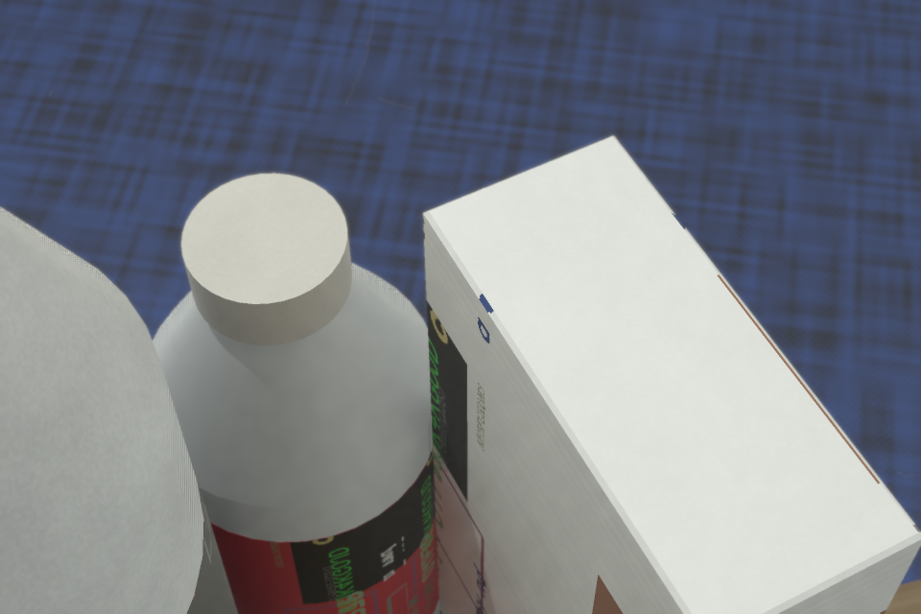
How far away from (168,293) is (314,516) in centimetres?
17.2

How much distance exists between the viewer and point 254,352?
0.918 ft

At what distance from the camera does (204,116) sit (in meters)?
0.494

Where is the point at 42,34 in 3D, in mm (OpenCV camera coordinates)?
(-143, -93, 517)

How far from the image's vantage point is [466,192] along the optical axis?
0.475m

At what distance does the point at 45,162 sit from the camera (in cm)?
48.3

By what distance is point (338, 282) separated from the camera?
0.273m

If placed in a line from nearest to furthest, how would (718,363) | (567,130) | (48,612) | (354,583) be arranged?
(48,612)
(718,363)
(354,583)
(567,130)

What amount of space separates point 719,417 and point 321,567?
11.7cm

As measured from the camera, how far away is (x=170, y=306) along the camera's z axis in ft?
1.476

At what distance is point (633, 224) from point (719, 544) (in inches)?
2.33

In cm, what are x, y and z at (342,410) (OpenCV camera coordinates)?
(-2.3, 2.0, 28.8)

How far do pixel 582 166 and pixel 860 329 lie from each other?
211 mm

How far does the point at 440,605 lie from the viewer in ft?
1.247

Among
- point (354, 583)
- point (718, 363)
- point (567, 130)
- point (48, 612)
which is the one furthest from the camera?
point (567, 130)

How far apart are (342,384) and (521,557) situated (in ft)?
0.154

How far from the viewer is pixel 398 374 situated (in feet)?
0.977

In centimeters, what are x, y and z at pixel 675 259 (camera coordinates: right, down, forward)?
(3.5, -0.8, 24.7)

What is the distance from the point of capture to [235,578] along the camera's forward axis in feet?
1.072

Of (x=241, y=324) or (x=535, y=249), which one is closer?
(x=535, y=249)

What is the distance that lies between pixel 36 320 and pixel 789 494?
109 millimetres

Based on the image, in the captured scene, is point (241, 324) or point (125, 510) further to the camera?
point (241, 324)

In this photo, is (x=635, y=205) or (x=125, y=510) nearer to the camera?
(x=125, y=510)
